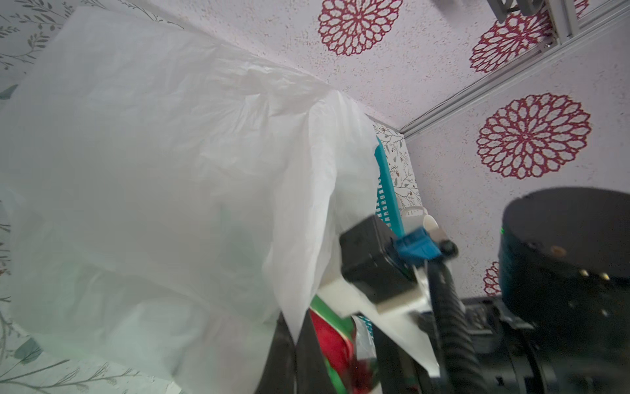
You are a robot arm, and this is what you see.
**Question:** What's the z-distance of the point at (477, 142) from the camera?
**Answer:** Approximately 674 mm.

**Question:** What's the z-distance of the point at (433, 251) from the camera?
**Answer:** Approximately 107 mm.

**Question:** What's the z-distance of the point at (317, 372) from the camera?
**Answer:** Approximately 63 mm.

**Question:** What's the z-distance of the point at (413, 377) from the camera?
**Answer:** Approximately 132 mm.

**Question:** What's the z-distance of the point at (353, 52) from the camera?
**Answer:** Approximately 526 mm.

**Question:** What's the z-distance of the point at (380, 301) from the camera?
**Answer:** Approximately 114 mm.

